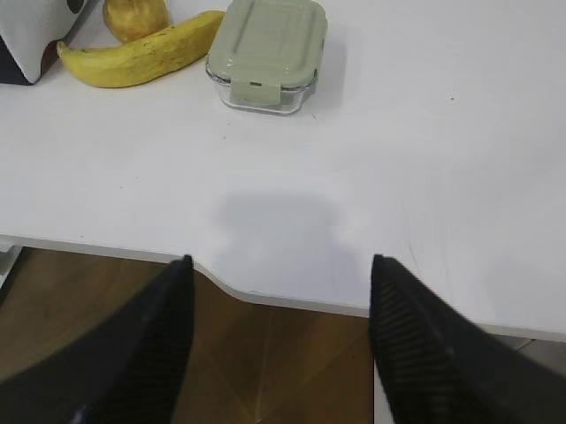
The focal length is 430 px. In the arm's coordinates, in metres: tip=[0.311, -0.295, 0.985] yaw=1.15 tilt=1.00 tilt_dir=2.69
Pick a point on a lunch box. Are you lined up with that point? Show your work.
Lunch box: pixel (268, 52)
Spot straight below the gripper: (261, 397)
Error right in the image: about 0.002 m
Error up in the image: about 0.285 m
Image right, in the arm's axes = (cos(yaw), sin(yaw)) = (cos(1.15), sin(1.15)) = (0.408, 0.913)
Image up, in the arm's axes = (-sin(yaw), cos(yaw)) = (-0.913, 0.408)
Move = error right * image right + error up * image up = 0.002 * (0.408, 0.913) + 0.285 * (-0.913, 0.408) = (-0.259, 0.118) m
Goal = tip + move = (0.311, -0.295) + (-0.259, 0.118) = (0.052, -0.177) m
Length of the move = sqrt((-0.259)^2 + 0.118^2) = 0.285 m
Lined up (within 0.02 m)? 0.285 >= 0.02, so no
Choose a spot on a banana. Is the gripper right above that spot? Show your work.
Banana: pixel (141, 52)
Spot straight below the gripper: (261, 397)
Error right in the image: about -0.124 m
Error up in the image: about 0.314 m
Image right, in the arm's axes = (cos(yaw), sin(yaw)) = (cos(1.15), sin(1.15)) = (0.408, 0.913)
Image up, in the arm's axes = (-sin(yaw), cos(yaw)) = (-0.913, 0.408)
Move = error right * image right + error up * image up = -0.124 * (0.408, 0.913) + 0.314 * (-0.913, 0.408) = (-0.337, 0.015) m
Goal = tip + move = (0.311, -0.295) + (-0.337, 0.015) = (-0.026, -0.280) m
Length of the move = sqrt((-0.337)^2 + 0.015^2) = 0.337 m
Lined up (within 0.02 m)? 0.337 >= 0.02, so no
